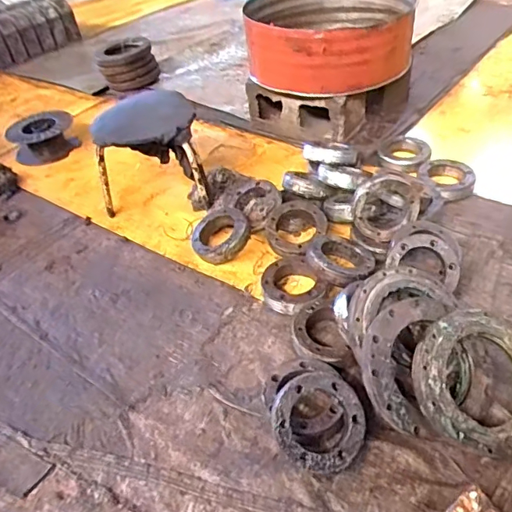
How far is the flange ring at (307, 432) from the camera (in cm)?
87.7
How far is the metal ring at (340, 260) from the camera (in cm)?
119.3
